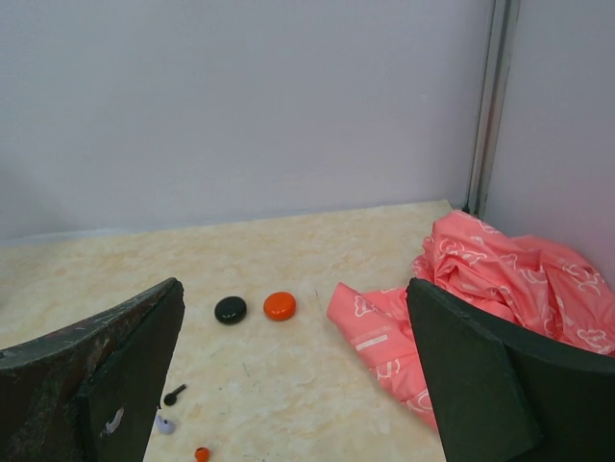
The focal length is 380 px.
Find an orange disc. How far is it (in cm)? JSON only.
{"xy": [281, 303], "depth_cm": 55.3}
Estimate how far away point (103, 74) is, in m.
0.644
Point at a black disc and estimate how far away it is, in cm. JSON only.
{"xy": [232, 308], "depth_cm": 55.9}
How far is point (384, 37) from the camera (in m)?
0.609
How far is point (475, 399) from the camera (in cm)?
9.4
